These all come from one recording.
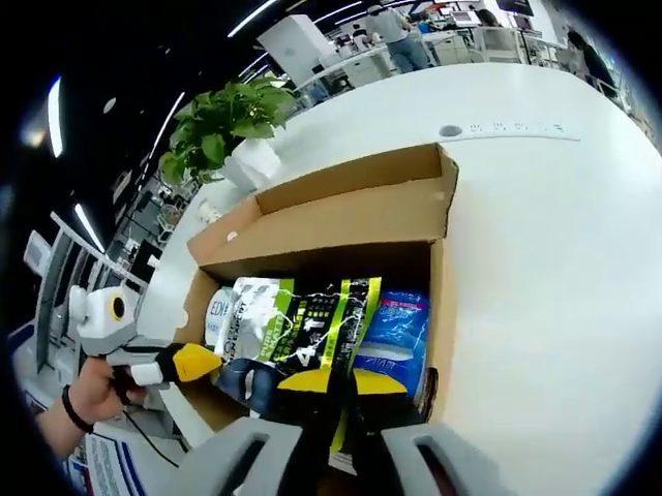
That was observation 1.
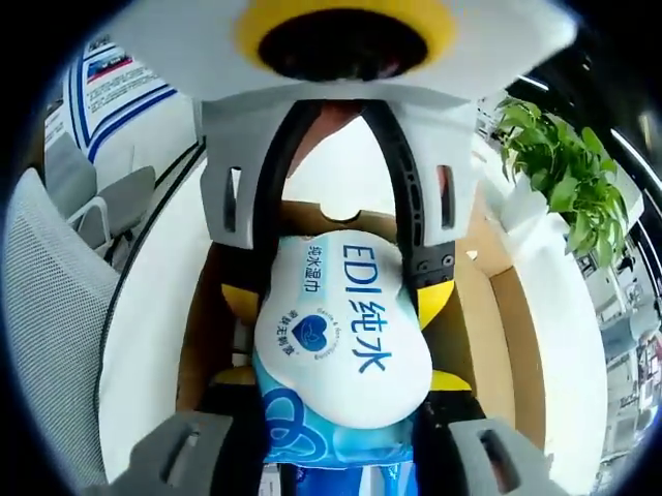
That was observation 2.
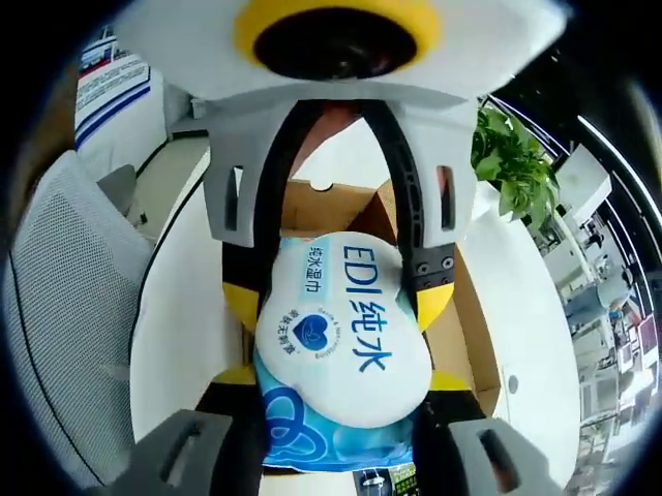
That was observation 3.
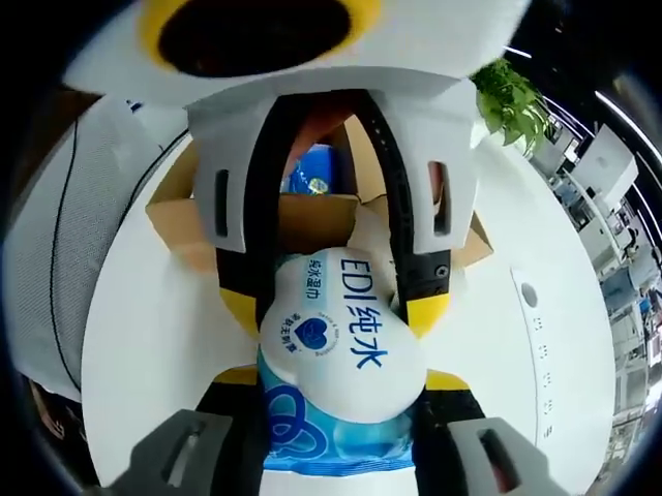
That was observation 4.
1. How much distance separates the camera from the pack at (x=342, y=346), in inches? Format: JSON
{"result_in": 3.1}
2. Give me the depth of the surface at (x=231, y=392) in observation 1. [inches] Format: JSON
{"result_in": 5.6}
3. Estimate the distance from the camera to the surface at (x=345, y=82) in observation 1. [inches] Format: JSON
{"result_in": 117.6}
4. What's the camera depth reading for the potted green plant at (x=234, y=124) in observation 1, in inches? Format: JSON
{"result_in": 14.0}
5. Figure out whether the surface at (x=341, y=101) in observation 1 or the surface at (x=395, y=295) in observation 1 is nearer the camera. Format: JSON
{"result": "surface at (x=395, y=295) in observation 1"}
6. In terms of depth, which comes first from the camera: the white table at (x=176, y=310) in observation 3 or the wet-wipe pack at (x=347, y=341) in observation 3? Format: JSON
{"result": "wet-wipe pack"}
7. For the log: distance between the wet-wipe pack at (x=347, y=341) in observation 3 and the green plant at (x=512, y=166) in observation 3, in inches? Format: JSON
{"result_in": 19.8}
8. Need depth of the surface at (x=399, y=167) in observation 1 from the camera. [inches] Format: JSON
{"result_in": 8.8}
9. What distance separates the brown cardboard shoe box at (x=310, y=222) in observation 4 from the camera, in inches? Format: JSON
{"result_in": 5.4}
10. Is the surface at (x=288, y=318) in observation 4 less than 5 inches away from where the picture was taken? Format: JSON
{"result": true}
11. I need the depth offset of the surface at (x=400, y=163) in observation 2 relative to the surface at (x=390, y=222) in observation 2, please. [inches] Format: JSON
{"result_in": -3.5}
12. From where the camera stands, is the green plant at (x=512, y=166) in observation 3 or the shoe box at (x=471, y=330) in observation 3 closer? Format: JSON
{"result": "shoe box"}
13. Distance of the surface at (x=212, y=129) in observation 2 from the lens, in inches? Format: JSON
{"result_in": 2.2}
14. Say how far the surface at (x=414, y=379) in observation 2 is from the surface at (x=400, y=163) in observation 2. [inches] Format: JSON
{"result_in": 3.2}
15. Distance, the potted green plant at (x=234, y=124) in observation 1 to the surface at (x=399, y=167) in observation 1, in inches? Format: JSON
{"result_in": 14.8}
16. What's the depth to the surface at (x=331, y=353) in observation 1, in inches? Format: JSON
{"result_in": 4.8}
